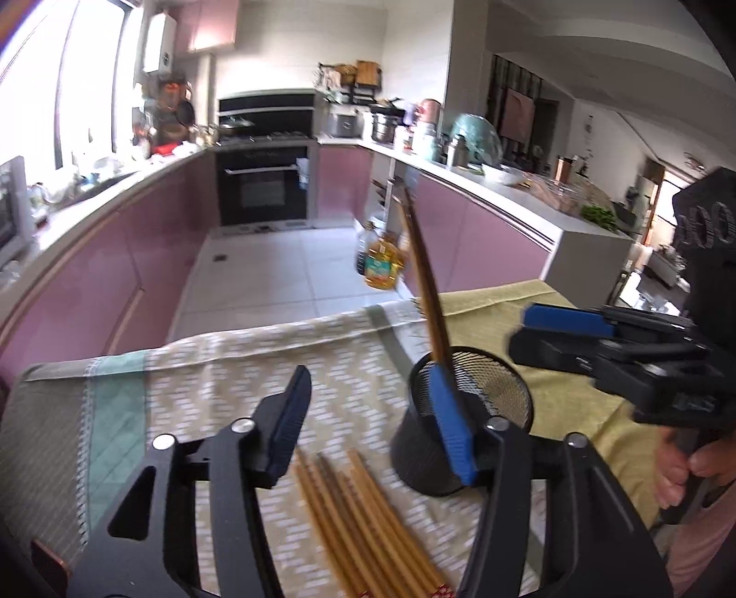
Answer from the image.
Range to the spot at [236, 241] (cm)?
Roughly 210.5 cm

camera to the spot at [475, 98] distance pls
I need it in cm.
Roughly 141.5 cm

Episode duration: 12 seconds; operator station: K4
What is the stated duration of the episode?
The stated duration of the episode is 12 seconds.

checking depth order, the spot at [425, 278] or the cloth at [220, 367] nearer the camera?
The spot at [425, 278]

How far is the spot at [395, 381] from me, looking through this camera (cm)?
Roughly 28.9 cm

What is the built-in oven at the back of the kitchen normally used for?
Baking and roasting food.

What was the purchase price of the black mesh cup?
The photo cannot show this.

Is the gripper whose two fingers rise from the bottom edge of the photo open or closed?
The gripper is open.

